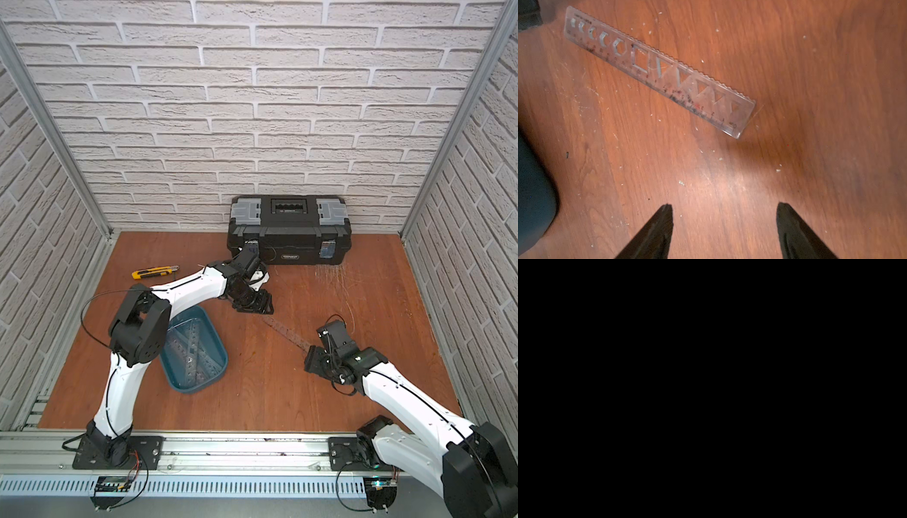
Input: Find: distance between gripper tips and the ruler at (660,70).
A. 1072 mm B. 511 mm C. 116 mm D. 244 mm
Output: C.
